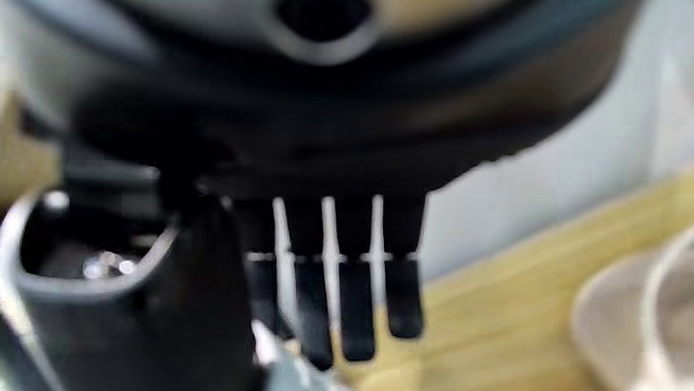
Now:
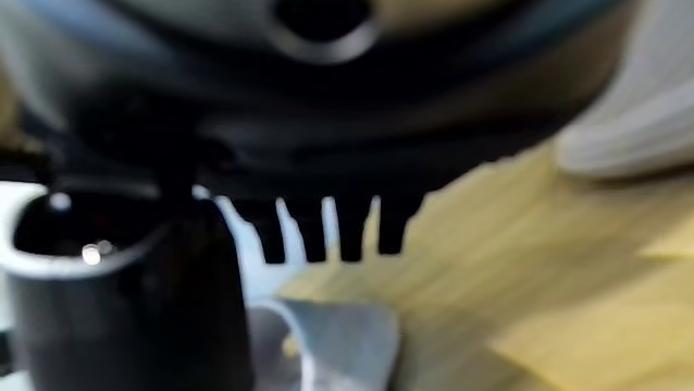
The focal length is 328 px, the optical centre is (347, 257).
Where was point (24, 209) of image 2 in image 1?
on the gripper
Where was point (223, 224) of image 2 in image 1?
on the gripper
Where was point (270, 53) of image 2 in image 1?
on the gripper
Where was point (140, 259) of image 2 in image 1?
on the gripper
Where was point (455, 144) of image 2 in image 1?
on the gripper
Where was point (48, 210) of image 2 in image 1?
on the gripper
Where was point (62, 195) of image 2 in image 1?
on the gripper
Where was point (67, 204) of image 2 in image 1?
on the gripper
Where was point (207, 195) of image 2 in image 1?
on the gripper
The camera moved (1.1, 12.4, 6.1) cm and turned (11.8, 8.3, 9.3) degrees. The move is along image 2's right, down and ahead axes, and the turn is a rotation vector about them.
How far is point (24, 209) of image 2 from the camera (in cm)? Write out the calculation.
In image 1: it moves with the camera, so can't triangulate
Depth by eye ≈ 6.2 cm
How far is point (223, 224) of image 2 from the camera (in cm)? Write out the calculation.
In image 1: it moves with the camera, so can't triangulate
Depth by eye ≈ 7.1 cm
